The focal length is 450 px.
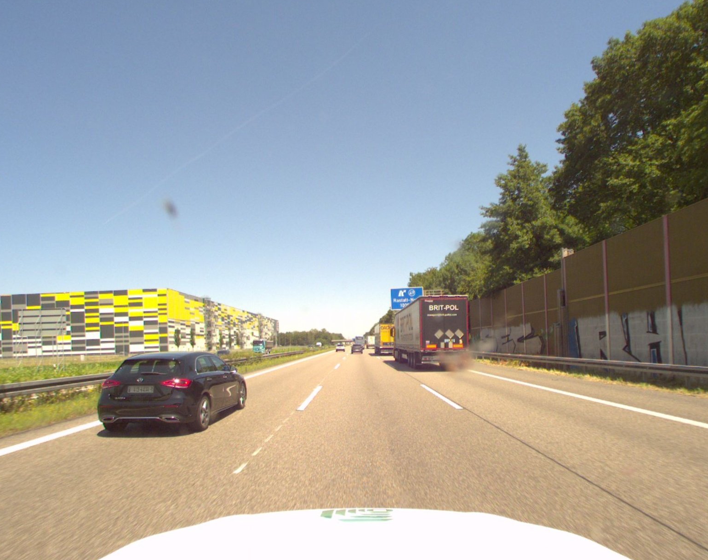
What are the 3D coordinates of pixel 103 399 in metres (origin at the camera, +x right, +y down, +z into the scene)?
(-3.09, 1.46, 5.32)

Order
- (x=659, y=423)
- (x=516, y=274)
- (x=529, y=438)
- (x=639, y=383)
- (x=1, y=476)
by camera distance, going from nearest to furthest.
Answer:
(x=1, y=476)
(x=529, y=438)
(x=659, y=423)
(x=639, y=383)
(x=516, y=274)

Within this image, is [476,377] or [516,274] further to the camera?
[516,274]

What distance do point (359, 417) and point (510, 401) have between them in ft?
14.3

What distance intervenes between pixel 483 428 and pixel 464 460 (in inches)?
93.9

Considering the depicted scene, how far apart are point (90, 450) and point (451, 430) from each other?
18.7 ft

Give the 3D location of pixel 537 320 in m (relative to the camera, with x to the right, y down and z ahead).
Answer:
(13.08, 2.97, 31.89)

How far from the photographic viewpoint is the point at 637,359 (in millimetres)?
18063

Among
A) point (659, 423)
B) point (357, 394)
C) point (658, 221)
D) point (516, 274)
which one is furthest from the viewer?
point (516, 274)

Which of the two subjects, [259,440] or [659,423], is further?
[659,423]

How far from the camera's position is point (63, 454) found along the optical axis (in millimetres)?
6095

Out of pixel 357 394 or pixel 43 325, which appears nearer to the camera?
pixel 357 394

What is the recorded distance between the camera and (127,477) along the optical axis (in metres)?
4.98

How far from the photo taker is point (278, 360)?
4008 cm

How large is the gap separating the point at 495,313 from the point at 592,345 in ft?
65.2

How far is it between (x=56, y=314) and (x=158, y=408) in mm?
43159

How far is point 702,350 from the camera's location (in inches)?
580

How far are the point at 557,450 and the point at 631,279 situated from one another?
15.6 m

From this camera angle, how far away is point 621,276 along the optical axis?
63.8 ft

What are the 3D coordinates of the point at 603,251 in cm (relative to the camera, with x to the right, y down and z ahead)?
(1141, -121, 2088)

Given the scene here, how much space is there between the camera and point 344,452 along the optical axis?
606 centimetres

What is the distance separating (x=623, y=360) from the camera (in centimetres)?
1908

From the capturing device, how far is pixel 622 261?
19.5 meters
